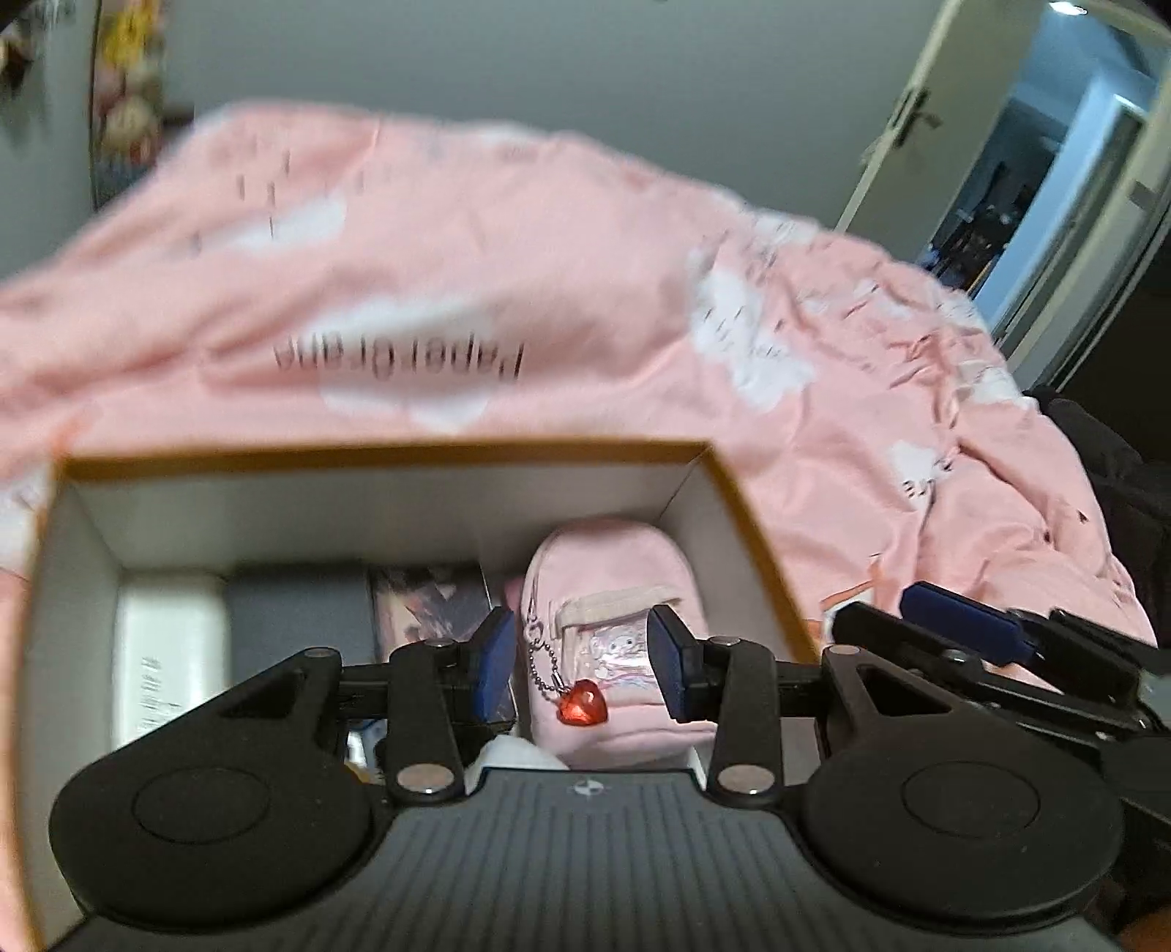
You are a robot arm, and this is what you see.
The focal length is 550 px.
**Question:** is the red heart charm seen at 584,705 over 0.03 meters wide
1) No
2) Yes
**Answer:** 1) No

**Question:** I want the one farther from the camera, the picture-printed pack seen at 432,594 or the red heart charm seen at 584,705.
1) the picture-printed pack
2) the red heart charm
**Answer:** 1) the picture-printed pack

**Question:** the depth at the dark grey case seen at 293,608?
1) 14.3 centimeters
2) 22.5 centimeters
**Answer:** 2) 22.5 centimeters

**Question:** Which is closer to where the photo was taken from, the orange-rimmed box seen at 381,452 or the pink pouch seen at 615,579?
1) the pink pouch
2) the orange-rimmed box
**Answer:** 2) the orange-rimmed box

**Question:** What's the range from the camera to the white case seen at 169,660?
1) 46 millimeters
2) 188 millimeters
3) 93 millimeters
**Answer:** 2) 188 millimeters

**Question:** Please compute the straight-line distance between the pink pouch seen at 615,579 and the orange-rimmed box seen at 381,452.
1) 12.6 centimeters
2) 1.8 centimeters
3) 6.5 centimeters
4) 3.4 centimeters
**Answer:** 1) 12.6 centimeters

